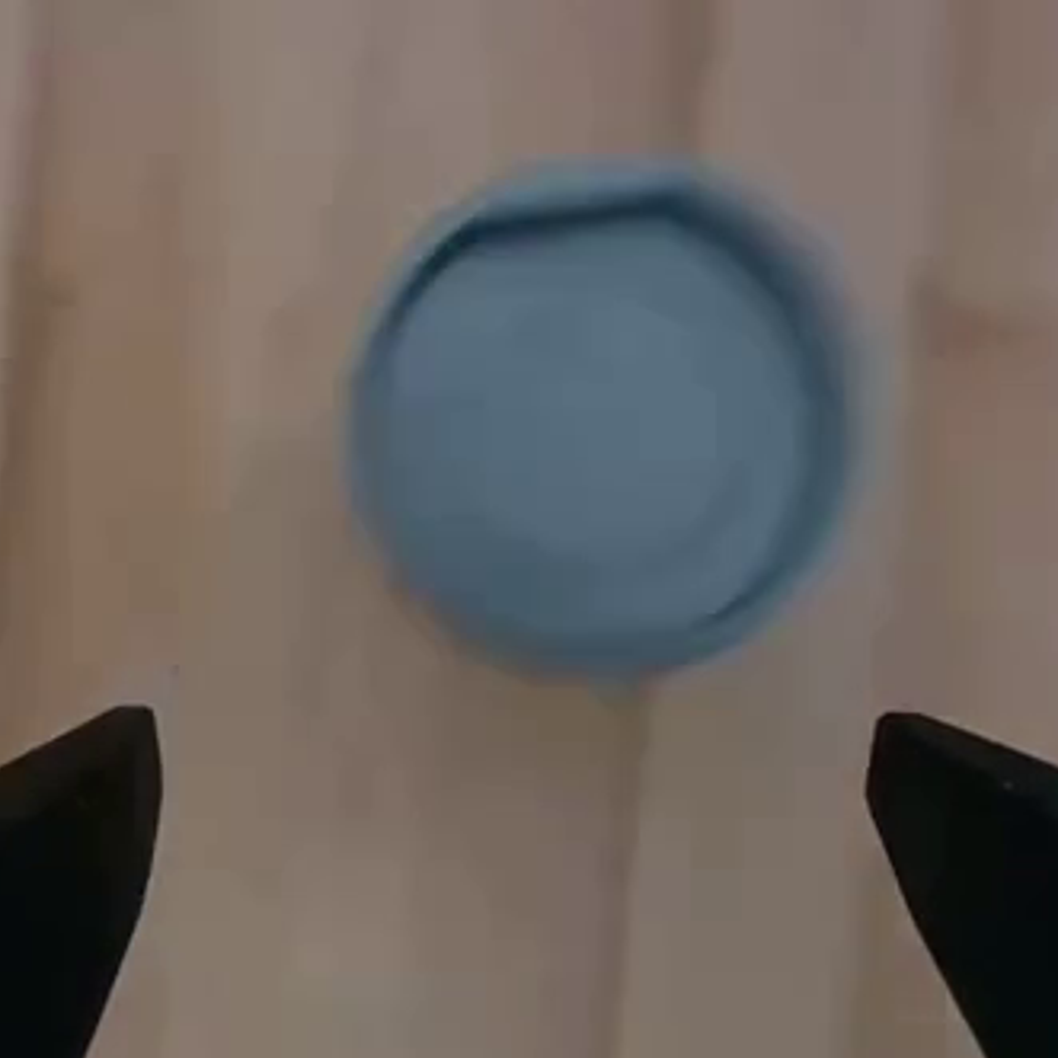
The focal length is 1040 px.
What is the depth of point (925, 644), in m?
0.217
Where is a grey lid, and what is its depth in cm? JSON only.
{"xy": [602, 420], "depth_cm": 13.6}
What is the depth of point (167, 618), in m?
0.214
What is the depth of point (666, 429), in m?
0.136
